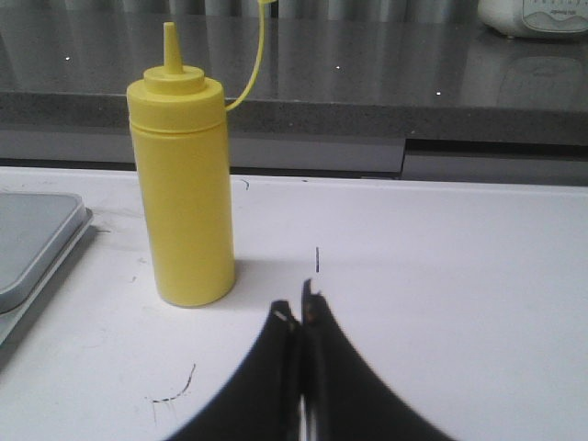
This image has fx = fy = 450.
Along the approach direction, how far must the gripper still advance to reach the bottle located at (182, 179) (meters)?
~0.180m

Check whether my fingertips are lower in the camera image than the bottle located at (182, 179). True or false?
true

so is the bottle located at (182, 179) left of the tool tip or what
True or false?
true

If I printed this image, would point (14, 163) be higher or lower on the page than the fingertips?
higher

